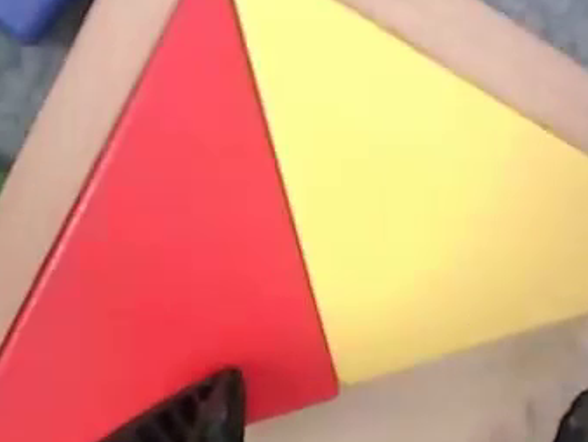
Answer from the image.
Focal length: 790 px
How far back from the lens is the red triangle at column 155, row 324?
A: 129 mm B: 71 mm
A: 129 mm
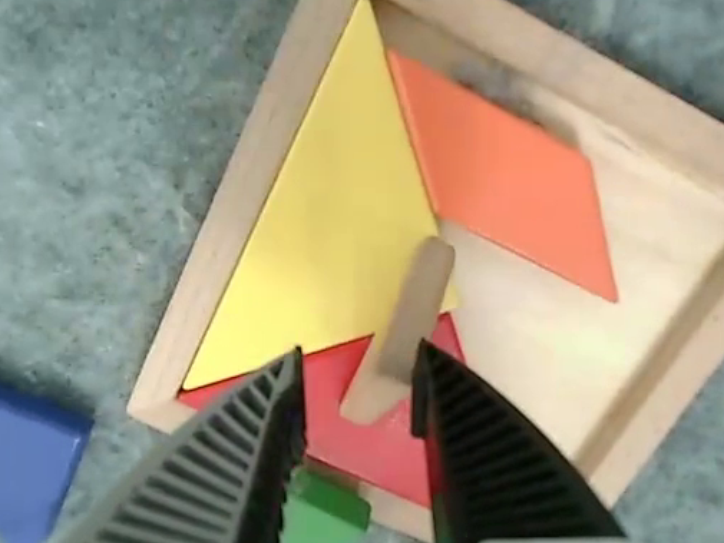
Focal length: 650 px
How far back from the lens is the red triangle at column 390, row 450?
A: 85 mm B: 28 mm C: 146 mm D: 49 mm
C: 146 mm
